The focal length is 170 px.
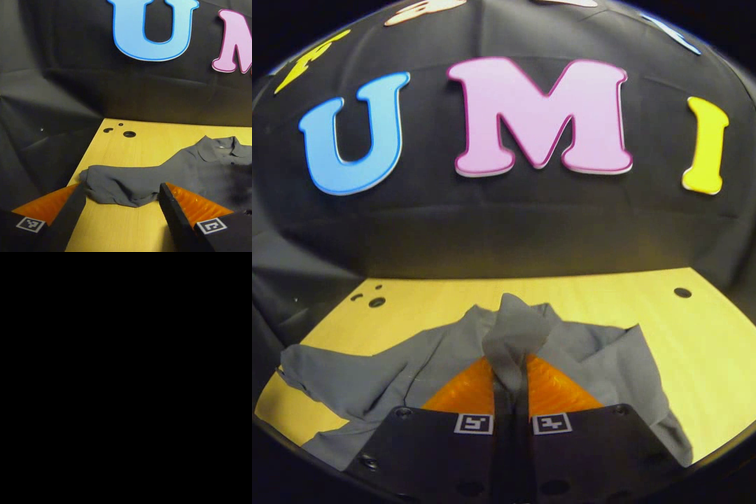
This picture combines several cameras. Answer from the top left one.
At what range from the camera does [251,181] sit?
40.2 cm

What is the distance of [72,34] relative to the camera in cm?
49.6

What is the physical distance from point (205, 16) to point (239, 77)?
0.32 m

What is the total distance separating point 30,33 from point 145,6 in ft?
1.48

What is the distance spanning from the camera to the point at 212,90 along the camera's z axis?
62.1 cm

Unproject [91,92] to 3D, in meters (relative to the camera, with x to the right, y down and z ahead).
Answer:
(-0.151, -0.167, 0.689)

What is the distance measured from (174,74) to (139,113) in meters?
0.27

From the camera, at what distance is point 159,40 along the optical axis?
49.7 centimetres

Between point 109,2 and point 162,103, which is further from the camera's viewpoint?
point 162,103

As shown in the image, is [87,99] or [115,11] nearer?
[115,11]

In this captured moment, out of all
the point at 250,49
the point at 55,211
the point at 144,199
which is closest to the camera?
the point at 55,211

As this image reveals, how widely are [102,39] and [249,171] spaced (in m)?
0.76

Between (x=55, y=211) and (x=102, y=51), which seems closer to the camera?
(x=55, y=211)

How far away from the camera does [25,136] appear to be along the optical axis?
0.61m

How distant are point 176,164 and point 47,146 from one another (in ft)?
1.84

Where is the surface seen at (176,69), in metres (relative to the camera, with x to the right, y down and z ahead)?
(0.195, -0.243, 0.577)

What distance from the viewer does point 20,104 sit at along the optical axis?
21.85 inches

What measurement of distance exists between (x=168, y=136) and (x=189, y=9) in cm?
59.4

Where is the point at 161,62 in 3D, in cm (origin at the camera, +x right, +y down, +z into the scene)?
(13.3, -26.8, 55.9)

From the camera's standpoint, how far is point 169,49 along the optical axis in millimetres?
517

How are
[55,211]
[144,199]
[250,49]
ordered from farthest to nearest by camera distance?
[250,49], [144,199], [55,211]

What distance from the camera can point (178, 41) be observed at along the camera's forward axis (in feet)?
1.61

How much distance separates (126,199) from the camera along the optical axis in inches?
15.25
